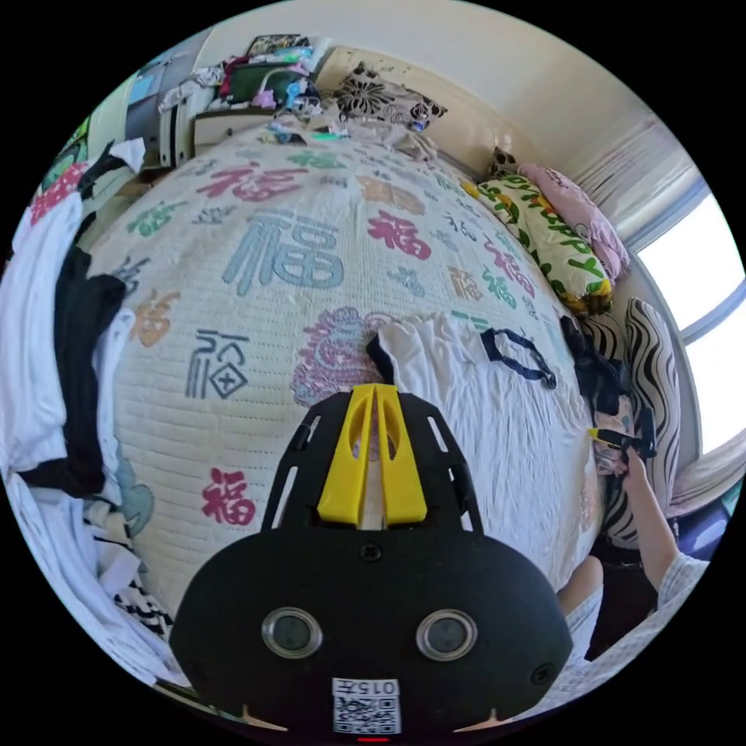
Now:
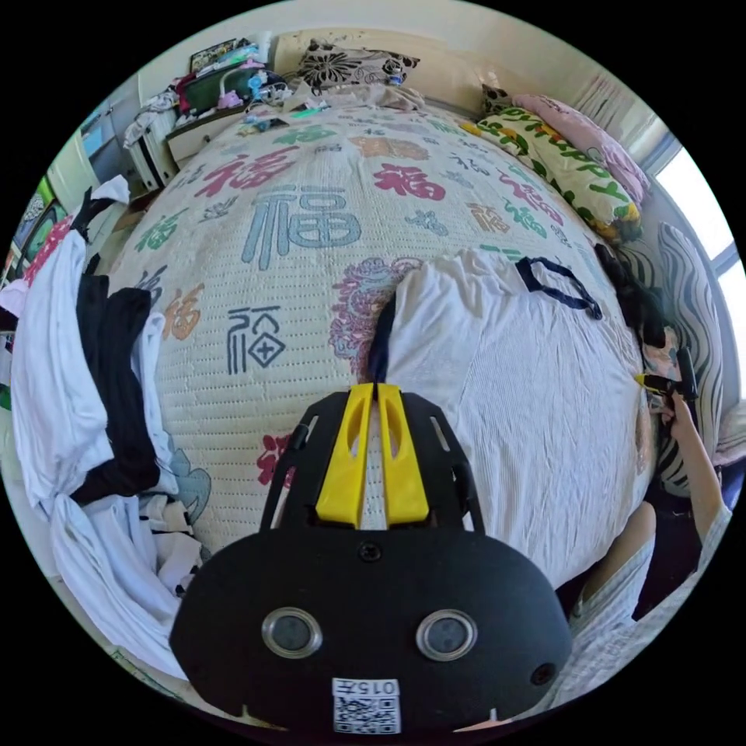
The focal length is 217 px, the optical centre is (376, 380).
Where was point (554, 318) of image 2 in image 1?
[509, 387]
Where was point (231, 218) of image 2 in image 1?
[224, 229]
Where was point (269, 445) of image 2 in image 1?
[216, 478]
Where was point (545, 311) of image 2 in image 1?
[502, 381]
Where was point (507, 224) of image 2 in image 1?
[481, 293]
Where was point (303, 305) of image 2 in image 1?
[272, 343]
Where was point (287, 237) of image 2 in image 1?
[271, 266]
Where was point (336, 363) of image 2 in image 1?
[294, 409]
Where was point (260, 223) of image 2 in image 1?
[250, 244]
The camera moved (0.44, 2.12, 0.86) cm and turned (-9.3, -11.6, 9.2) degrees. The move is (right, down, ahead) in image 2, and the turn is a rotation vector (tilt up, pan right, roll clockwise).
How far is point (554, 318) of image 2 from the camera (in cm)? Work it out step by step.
In image 1: (509, 387)
Lens distortion: too large to triangulate
Estimated depth ≈ 30.0 cm
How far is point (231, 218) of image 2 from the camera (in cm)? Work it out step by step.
In image 1: (224, 229)
Lens distortion: too large to triangulate
Estimated depth ≈ 24.8 cm
